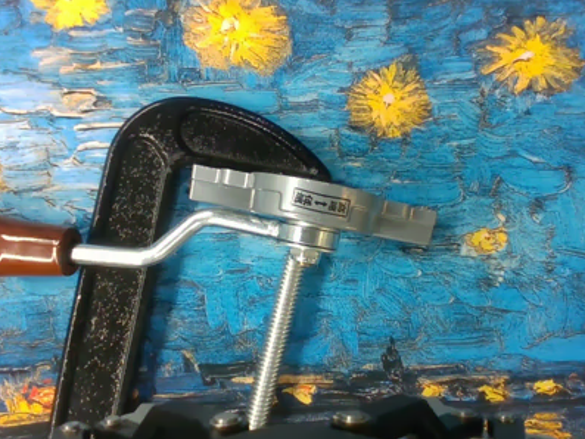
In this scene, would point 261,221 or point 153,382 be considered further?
point 153,382

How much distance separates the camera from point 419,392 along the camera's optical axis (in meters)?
0.422

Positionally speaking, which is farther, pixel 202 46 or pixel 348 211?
pixel 202 46

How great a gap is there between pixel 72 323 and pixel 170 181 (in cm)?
10.5

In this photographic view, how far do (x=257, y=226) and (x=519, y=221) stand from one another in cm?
17.1

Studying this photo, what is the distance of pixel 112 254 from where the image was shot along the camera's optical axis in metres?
0.382

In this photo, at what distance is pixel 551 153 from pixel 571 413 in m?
0.164

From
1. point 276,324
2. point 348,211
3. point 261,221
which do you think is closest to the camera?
point 348,211

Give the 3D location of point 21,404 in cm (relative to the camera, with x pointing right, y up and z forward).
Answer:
(-17.0, -11.6, 42.3)

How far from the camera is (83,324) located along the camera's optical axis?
411 millimetres

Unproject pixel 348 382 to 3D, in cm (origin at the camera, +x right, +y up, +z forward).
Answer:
(3.6, -10.3, 42.2)

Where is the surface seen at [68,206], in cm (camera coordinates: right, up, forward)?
(-14.1, 0.8, 42.2)

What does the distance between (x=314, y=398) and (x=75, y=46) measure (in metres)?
0.268

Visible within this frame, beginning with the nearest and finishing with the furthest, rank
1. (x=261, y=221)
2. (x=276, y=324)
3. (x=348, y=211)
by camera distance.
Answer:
(x=348, y=211) < (x=261, y=221) < (x=276, y=324)

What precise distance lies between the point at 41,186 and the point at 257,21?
0.559 ft

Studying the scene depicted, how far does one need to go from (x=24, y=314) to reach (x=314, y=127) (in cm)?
21.7

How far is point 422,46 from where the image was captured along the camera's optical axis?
421mm

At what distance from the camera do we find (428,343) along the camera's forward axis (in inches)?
16.59

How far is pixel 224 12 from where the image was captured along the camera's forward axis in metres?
0.421

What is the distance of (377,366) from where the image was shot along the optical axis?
42.2 centimetres

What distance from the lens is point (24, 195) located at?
422 mm

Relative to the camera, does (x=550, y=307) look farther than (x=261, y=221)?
Yes

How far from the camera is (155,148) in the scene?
40.8 centimetres
